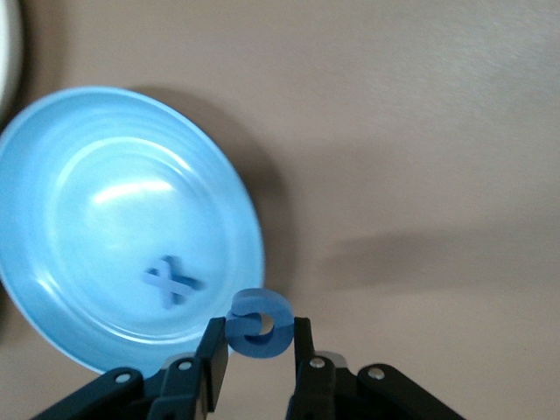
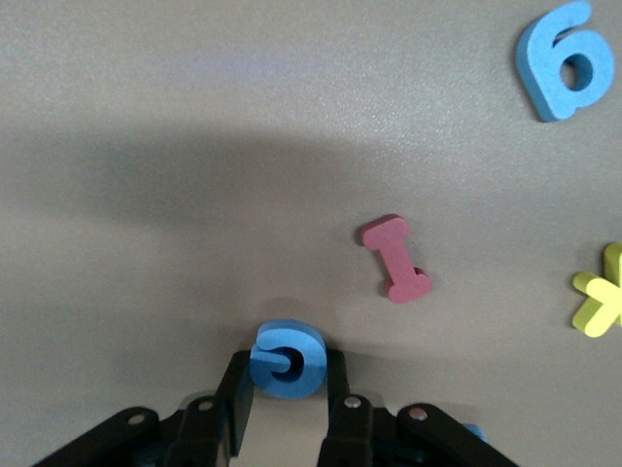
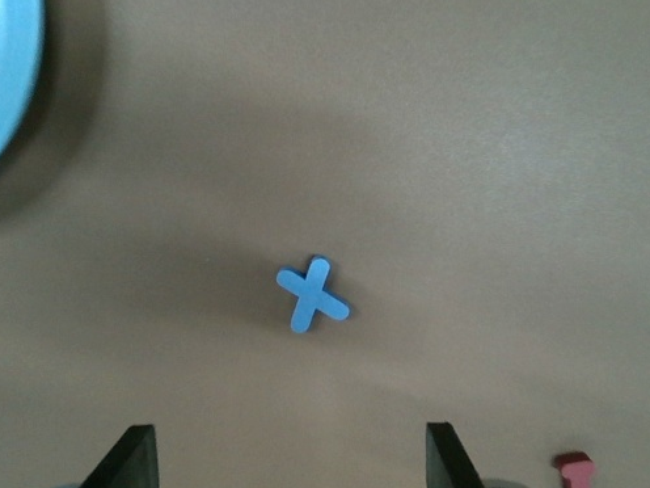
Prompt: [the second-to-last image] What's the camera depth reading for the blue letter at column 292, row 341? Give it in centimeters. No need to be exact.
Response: 14

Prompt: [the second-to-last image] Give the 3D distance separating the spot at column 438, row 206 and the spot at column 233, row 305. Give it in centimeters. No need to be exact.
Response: 9

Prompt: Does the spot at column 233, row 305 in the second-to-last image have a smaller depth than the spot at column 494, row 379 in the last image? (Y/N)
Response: Y.

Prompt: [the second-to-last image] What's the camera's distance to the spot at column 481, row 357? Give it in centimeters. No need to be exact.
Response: 15

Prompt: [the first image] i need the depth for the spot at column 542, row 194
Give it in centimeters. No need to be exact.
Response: 18

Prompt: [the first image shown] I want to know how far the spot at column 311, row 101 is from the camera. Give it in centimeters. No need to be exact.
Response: 19

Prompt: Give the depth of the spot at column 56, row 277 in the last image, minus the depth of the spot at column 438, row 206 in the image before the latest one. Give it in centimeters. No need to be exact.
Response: 12

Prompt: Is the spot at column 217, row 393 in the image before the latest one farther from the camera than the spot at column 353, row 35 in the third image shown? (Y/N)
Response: N.

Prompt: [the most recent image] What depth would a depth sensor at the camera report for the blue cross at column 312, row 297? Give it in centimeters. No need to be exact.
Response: 24

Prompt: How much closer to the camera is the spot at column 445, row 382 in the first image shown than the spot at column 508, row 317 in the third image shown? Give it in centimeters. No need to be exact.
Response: 3

